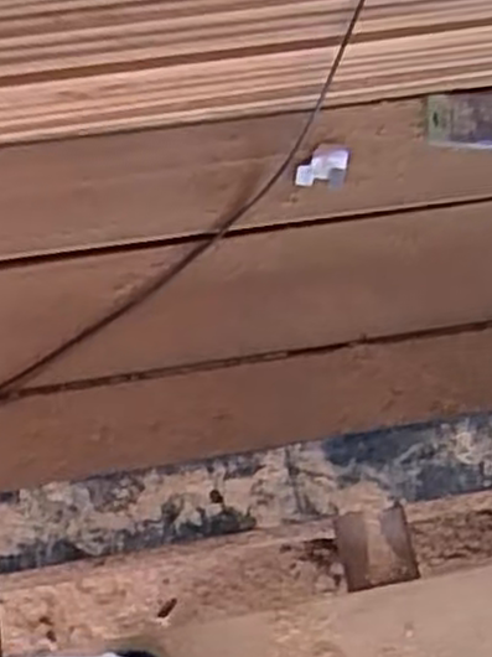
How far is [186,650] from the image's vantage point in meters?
1.113

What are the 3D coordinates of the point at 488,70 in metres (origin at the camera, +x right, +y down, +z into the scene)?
(0.395, -0.420, 1.493)

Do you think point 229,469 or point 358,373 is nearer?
point 229,469

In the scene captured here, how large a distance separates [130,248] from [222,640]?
586mm

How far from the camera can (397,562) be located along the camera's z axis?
1.189 meters

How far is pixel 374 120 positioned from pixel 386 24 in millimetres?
173

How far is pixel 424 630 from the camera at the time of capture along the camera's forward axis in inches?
44.54

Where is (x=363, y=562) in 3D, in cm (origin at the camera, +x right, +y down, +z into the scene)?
(14.7, 28.9, 119.0)

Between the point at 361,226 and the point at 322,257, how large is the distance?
8.0 cm

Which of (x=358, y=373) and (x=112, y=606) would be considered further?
(x=112, y=606)

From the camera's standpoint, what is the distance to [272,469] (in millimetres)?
1208

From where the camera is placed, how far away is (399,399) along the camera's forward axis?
1354mm

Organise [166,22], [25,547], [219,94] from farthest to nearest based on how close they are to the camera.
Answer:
[219,94]
[166,22]
[25,547]

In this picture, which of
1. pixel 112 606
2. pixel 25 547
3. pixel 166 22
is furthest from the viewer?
pixel 112 606

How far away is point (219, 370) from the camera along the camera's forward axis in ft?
4.441

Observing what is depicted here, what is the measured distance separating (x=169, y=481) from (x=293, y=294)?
0.357 meters

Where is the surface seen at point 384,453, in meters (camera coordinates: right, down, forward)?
(0.178, 0.159, 1.218)

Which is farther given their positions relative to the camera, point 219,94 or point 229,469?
point 219,94

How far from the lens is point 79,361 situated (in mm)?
1353

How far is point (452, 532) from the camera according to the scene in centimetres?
212.0

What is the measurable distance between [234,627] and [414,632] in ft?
0.694

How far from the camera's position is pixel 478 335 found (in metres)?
1.387

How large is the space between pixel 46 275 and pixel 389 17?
0.636 meters
